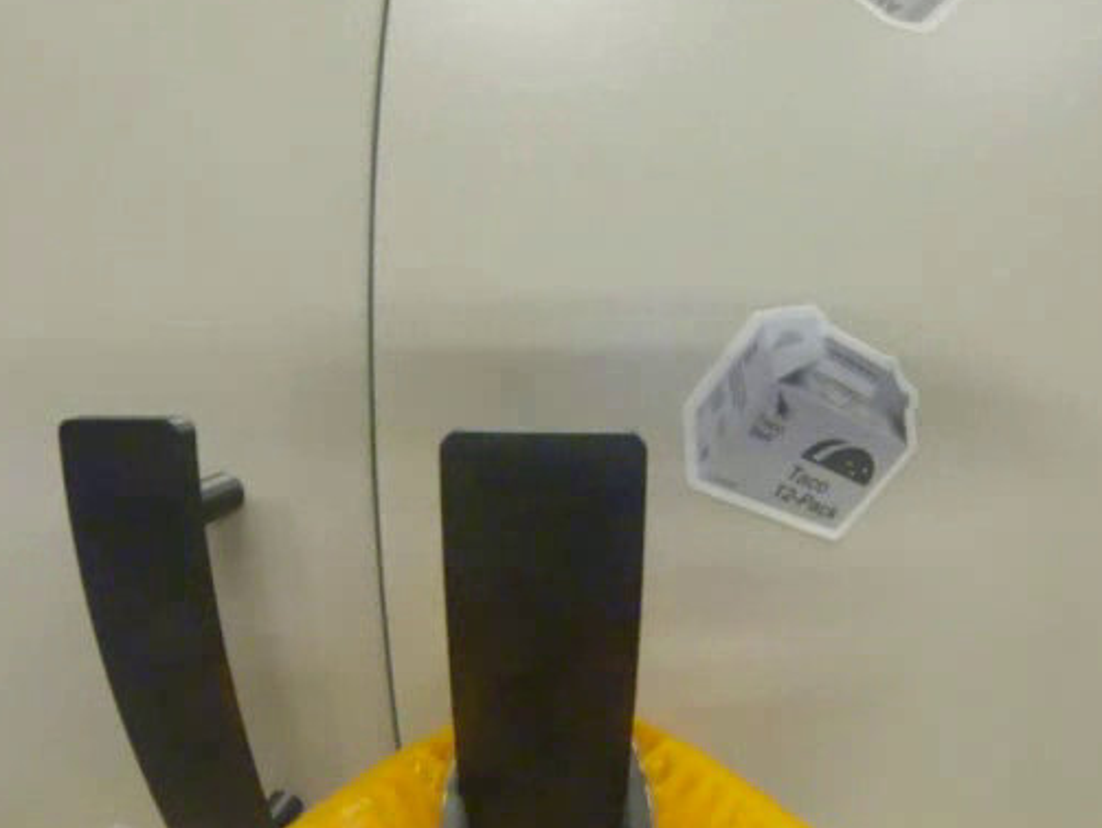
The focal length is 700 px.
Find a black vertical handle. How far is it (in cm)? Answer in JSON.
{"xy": [541, 490], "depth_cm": 10.2}
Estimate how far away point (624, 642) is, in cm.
10.7
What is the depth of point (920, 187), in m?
0.122
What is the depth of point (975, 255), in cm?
12.4
